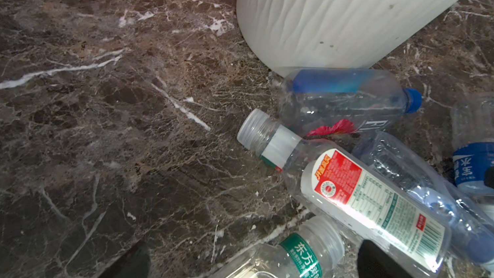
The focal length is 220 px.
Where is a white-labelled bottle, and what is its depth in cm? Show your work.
Position in the image: (338, 187)
Edge pixels: (328, 215), (364, 164)
Size in the image = sqrt((364 - 328)^2 + (215 - 164)^2) = 62 px
Physical size: about 5.5 cm
Depth = focal length * physical size / size in the image = 220 * 5.5 / 62 = 19.5 cm
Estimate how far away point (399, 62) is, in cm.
36.2
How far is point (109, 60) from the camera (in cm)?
25.6
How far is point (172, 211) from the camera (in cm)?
21.7
